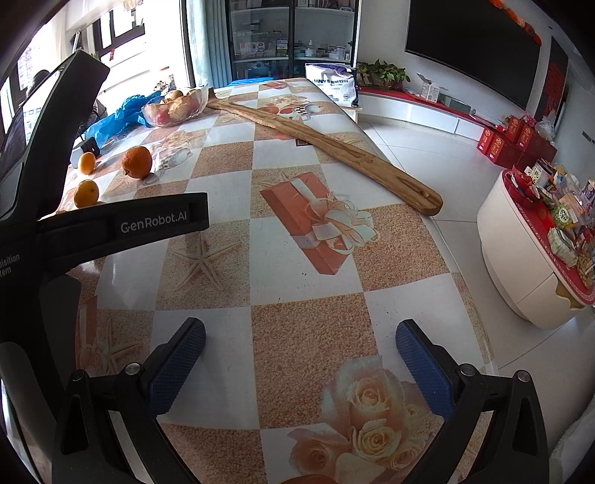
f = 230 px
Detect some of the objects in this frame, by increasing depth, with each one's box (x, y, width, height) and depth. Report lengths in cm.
1. red gift box: [260, 172, 118, 103]; 15.3 cm
2. wooden stick: [207, 88, 236, 128]; 15.8 cm
3. orange fruit: [121, 146, 31, 33]; 17.7 cm
4. glass fruit bowl: [142, 85, 66, 42]; 26.3 cm
5. white plastic package: [305, 64, 52, 43]; 117.7 cm
6. green potted plant: [368, 59, 43, 31]; 131.6 cm
7. green potted plant: [357, 62, 16, 24]; 136.9 cm

